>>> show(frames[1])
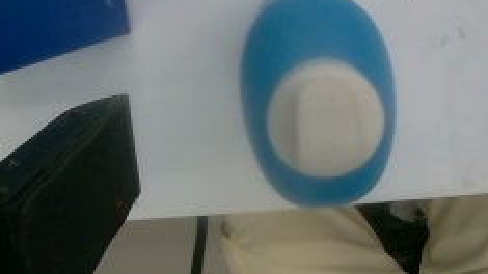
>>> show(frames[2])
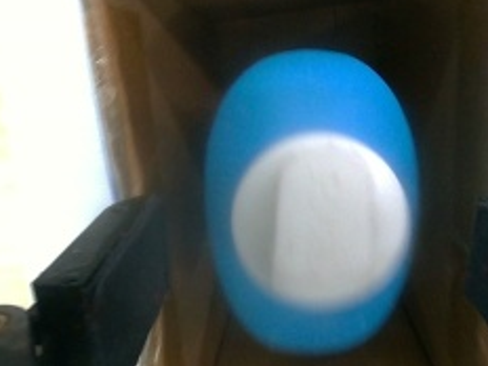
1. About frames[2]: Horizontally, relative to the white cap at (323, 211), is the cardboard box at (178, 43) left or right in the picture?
Left.
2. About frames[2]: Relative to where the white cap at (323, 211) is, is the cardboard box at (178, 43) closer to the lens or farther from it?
Farther.
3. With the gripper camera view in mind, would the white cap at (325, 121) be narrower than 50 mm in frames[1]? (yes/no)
Yes.
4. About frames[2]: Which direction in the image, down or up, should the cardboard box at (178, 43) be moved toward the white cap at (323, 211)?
Down.
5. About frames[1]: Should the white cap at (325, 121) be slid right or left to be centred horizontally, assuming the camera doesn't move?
Left.
